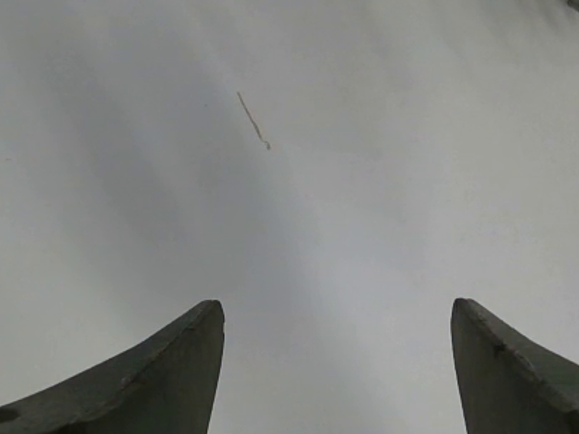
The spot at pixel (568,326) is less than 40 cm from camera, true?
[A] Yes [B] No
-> [A] Yes
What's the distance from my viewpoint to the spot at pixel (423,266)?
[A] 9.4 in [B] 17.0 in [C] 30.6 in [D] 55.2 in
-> [A] 9.4 in
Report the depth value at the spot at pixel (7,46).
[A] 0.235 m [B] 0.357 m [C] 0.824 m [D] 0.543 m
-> [A] 0.235 m
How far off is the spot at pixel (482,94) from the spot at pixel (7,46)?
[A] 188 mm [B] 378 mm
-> [A] 188 mm
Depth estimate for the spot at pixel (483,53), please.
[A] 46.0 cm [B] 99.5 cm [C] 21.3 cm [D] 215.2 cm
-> [C] 21.3 cm
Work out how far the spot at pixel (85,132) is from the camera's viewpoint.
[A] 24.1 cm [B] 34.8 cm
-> [A] 24.1 cm
